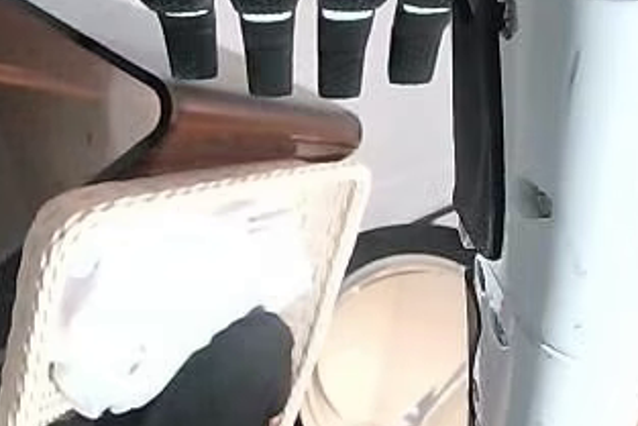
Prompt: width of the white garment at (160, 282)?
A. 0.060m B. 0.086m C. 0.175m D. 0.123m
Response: C.

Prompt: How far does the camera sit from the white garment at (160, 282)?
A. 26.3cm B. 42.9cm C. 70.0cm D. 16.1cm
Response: B.

